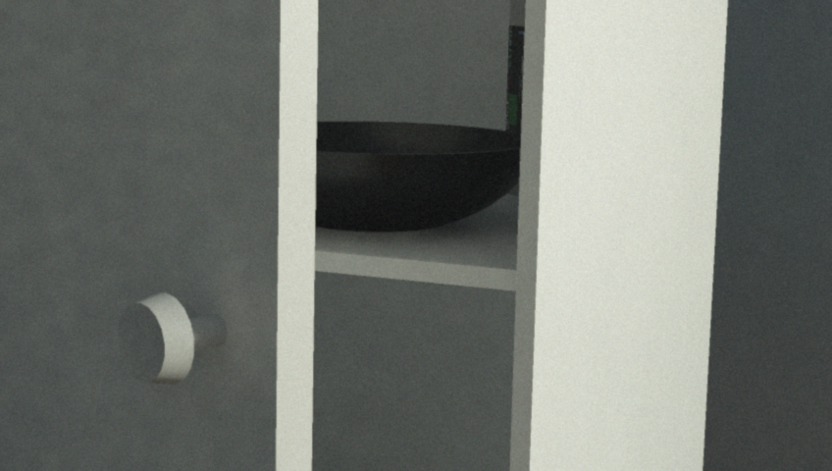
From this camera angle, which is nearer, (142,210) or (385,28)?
(142,210)

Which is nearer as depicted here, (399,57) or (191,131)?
(191,131)

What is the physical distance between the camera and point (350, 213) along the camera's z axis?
647 millimetres

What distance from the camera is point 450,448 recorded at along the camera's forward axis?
3.107ft

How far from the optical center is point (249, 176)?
48.0 centimetres

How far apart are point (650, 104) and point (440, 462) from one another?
1.027ft

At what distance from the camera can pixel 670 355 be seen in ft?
2.61

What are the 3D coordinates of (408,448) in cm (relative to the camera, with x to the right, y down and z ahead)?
(-0.4, 12.6, 95.8)

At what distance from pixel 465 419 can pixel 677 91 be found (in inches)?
10.46

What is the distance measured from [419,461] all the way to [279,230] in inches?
19.82

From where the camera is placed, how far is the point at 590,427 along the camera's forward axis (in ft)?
2.20

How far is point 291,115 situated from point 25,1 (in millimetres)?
141

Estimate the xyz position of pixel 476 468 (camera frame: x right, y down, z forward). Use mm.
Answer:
(35, 135, 942)

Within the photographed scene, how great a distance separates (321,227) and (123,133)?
16.3 cm

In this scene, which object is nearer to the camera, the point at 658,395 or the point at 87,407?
the point at 87,407

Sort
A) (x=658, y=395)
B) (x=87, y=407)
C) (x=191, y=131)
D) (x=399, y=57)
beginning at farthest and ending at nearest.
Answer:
(x=399, y=57) → (x=658, y=395) → (x=87, y=407) → (x=191, y=131)

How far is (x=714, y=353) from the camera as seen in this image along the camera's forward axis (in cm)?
189.4

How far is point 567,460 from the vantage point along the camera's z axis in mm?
644

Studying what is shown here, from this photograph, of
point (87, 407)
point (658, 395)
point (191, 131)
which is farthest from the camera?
point (658, 395)

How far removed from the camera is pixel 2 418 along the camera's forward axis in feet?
1.96

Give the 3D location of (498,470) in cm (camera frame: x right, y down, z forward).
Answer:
(4.8, 13.6, 93.7)

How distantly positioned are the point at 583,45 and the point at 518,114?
0.17 meters

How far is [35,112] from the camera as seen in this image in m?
0.56
